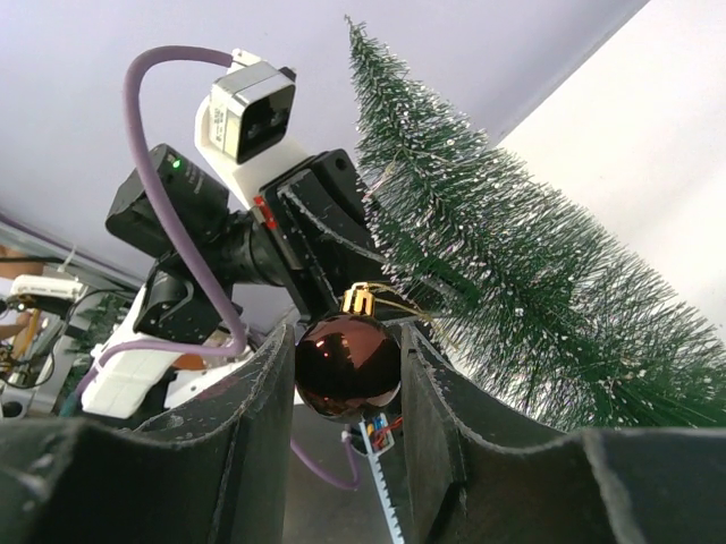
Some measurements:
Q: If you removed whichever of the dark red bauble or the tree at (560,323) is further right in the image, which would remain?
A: the dark red bauble
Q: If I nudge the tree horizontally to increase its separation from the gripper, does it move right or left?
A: right
